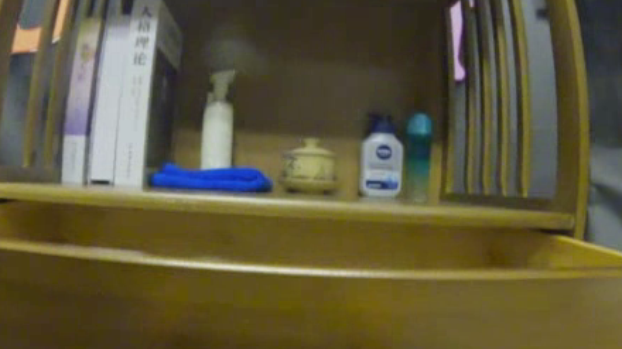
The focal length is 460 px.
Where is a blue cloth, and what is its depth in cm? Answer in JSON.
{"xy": [233, 180], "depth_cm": 53.9}
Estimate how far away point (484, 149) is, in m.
0.518
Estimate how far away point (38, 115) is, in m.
0.444
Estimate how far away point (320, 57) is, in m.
0.672
